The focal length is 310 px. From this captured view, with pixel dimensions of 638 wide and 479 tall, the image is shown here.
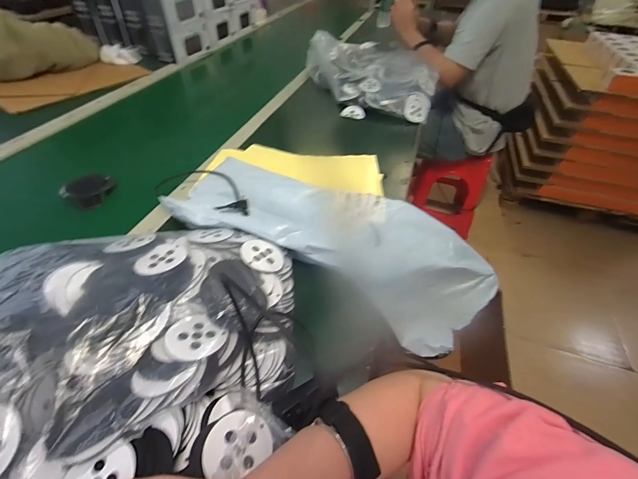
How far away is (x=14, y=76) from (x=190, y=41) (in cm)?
51.6

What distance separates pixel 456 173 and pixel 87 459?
1.50m

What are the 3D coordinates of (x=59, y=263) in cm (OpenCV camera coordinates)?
(-32.2, 3.0, 38.3)

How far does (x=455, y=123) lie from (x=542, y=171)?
24.94 inches

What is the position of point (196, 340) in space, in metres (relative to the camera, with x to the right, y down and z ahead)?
(-0.130, 0.107, 0.327)

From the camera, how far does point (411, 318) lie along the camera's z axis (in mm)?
470

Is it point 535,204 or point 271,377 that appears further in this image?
point 535,204

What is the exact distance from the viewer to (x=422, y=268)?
0.48m

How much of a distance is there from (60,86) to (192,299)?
3.126 ft

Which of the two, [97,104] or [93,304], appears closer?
[93,304]

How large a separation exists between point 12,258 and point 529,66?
55.61 inches

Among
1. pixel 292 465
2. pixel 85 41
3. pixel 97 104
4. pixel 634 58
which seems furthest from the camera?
pixel 634 58

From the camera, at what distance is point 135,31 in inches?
42.75

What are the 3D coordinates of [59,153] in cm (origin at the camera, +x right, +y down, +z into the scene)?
(-68.0, -22.6, 81.0)

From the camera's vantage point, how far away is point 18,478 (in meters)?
0.26

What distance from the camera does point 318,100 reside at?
103.3 centimetres

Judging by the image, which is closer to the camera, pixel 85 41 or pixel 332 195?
pixel 332 195

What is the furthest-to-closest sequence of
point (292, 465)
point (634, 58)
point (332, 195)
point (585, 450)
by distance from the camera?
1. point (634, 58)
2. point (332, 195)
3. point (292, 465)
4. point (585, 450)

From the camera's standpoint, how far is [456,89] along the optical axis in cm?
116.9

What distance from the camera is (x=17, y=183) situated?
2.480ft

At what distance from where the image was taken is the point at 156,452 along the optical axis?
26.5cm

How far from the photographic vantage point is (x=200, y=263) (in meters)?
0.39

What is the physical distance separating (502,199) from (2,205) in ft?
6.90
